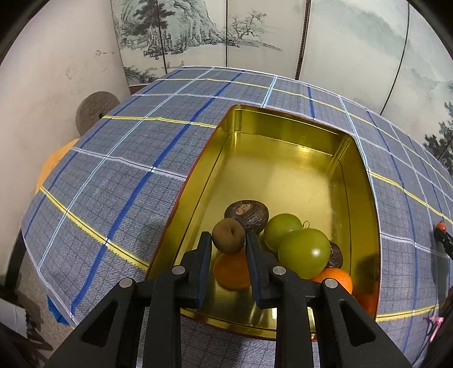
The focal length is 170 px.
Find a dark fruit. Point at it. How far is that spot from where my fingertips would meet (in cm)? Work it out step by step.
Where the fingertips would meet: at (226, 236), depth: about 13.1 cm
Dark fruit: at (250, 214), depth: about 14.6 cm
Forward = object depth - fingertip depth = 14.6 - 13.1 = 1.5 cm
Right of the fingertips: about 2.1 cm
Down from the fingertips: about -1.6 cm
Straight-line distance = sqrt(forward^2 + right^2 + down^2) = sqrt(1.5^2 + 2.1^2 + (-1.6)^2) = 3.0 cm
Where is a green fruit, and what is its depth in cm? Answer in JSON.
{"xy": [304, 250], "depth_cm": 9.6}
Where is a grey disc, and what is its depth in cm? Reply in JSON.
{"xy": [98, 104], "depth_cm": 100.9}
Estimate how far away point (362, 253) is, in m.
0.12
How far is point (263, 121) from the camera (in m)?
0.22
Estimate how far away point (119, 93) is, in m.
1.22
